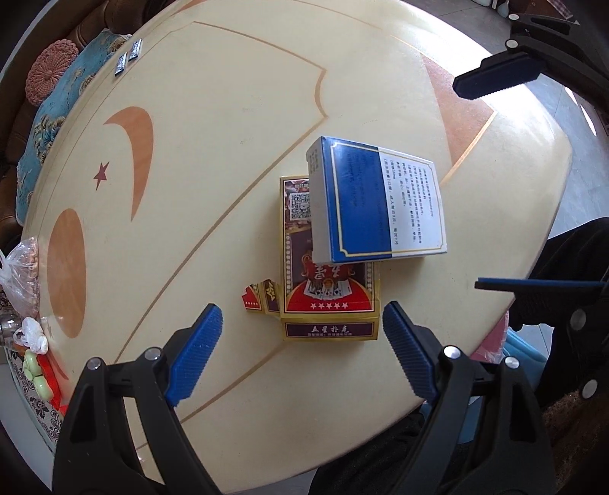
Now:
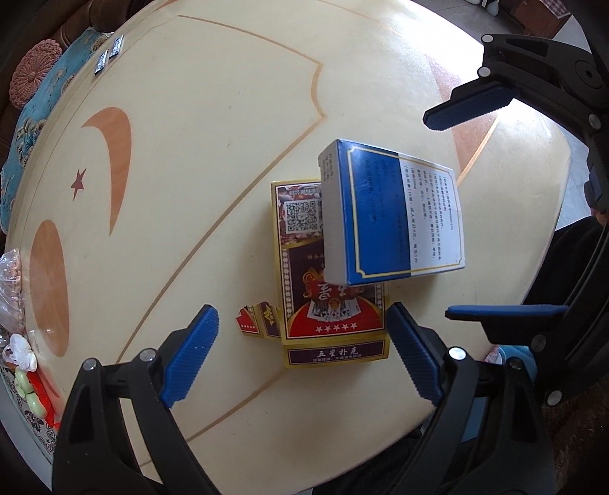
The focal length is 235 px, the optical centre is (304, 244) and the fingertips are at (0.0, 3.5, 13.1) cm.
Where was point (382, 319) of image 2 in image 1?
[372, 301]
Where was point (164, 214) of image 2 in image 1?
[182, 203]
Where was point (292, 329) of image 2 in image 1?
[289, 303]
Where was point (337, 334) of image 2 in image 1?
[329, 311]
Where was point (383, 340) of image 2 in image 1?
[372, 322]
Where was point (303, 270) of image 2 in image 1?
[302, 252]
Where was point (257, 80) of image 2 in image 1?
[267, 84]
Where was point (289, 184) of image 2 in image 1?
[295, 178]
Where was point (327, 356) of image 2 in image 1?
[320, 332]
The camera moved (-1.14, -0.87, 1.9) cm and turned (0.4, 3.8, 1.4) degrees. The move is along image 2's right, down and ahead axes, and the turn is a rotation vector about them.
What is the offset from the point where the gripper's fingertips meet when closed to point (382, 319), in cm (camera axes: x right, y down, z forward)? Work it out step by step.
Match in image 1: (372, 301)
Lens distortion: too large to triangulate
Estimated depth ≈ 11.7 cm
Right of the camera ≈ 4.2 cm
Down from the camera ≈ 4.0 cm
Offset = (right, down, depth) - fingertips = (4.2, 4.0, 11.7) - (0.0, 3.5, 13.1) = (4.2, 0.5, -1.4) cm
Between the fingers? maybe
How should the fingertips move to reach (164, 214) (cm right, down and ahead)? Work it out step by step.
Match in image 1: (182, 203)
Lens distortion: too large to triangulate
Estimated depth ≈ 15.4 cm
Right of the camera ≈ -10.7 cm
Down from the camera ≈ -2.3 cm
Offset = (right, down, depth) - fingertips = (-10.7, -2.3, 15.4) - (0.0, 3.5, 13.1) = (-10.7, -5.8, 2.3) cm
Between the fingers? no
